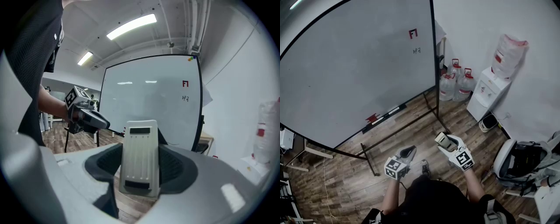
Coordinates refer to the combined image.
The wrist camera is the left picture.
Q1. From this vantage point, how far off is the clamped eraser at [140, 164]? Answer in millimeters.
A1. The depth is 74 millimeters.

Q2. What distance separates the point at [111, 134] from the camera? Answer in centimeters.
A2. It's 271.4 centimeters away.

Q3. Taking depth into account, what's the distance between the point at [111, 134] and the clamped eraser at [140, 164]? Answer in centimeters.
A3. It comes to 308.9 centimeters.

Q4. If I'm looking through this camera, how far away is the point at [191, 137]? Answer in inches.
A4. I'd say 18.3 inches.

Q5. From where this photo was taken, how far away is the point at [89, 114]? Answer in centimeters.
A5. 18.0 centimeters.

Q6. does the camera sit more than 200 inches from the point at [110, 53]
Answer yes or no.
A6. no

